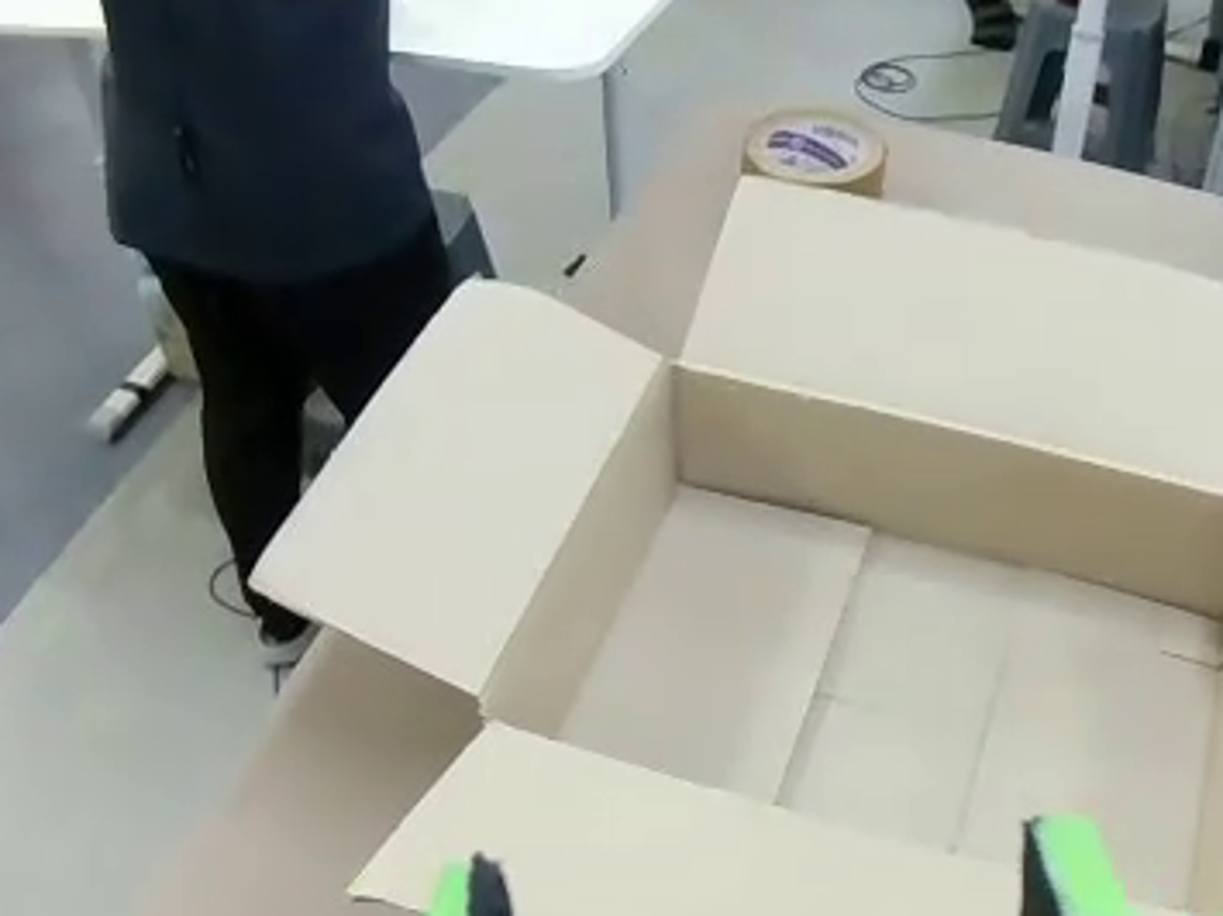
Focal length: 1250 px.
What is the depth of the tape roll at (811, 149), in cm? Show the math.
Real size ≈ 10.6 cm
Edges: (750, 137), (882, 160)
Apparent size = √((882 - 750)² + (160 - 137)²) = 134 px
Distance = focal length · real size / apparent size = 1250 · 10.6 / 134 = 98.9 cm
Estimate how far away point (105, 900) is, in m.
1.490
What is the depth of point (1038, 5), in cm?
235.1
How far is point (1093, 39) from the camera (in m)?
2.077
